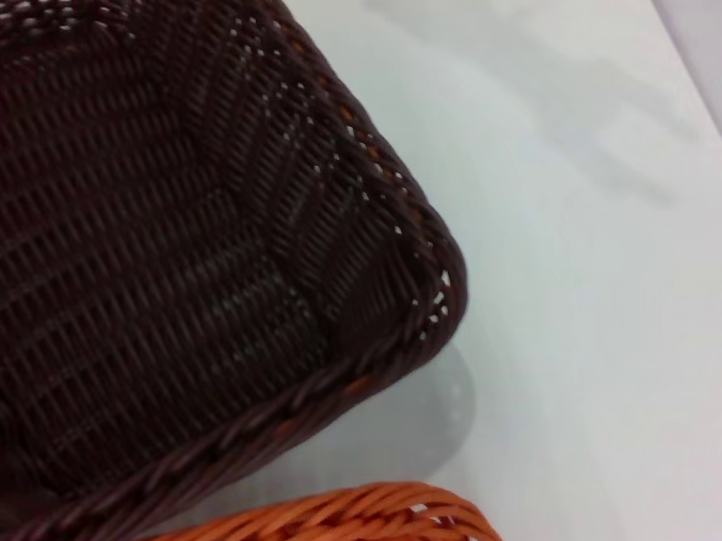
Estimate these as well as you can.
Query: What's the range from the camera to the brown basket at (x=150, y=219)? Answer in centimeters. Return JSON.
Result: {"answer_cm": 35.8}
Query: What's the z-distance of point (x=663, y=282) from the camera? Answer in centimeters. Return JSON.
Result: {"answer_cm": 42.0}
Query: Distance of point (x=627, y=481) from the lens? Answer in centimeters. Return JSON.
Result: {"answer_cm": 35.2}
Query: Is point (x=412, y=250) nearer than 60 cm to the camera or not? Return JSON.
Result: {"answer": true}
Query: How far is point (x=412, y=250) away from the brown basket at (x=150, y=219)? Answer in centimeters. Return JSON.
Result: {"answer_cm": 14.4}
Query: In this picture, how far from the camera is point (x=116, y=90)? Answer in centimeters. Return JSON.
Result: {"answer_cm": 39.4}
